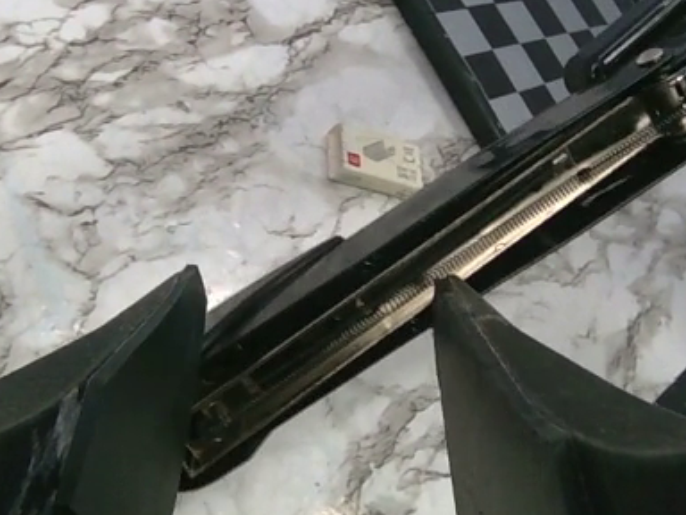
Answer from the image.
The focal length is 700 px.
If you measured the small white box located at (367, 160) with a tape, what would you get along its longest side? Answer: 57 mm
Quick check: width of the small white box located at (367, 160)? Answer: 35 mm
